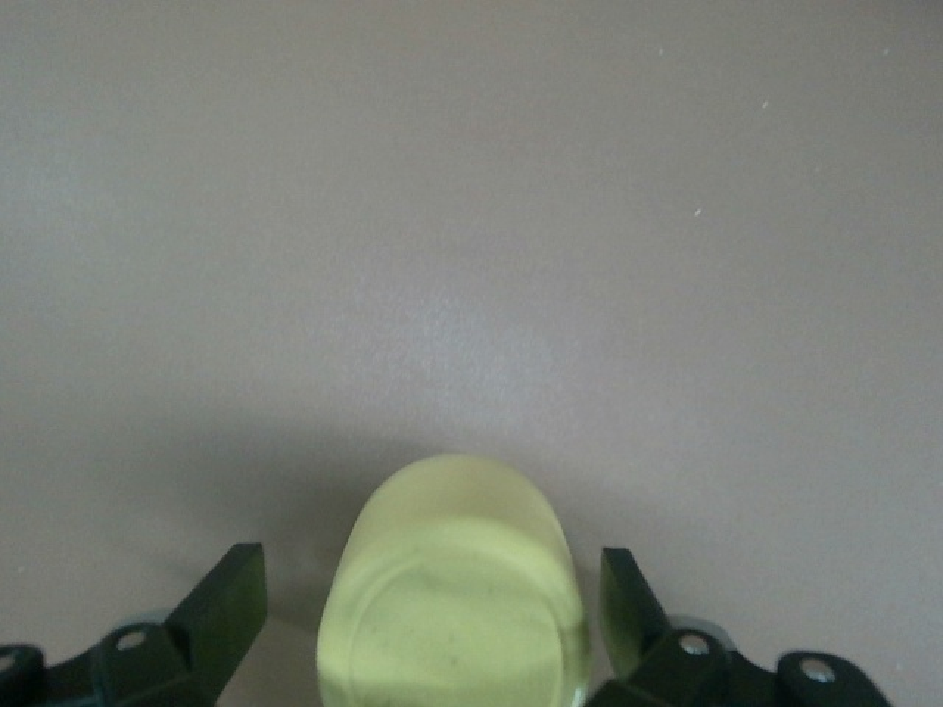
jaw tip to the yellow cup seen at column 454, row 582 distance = 5.2 cm.
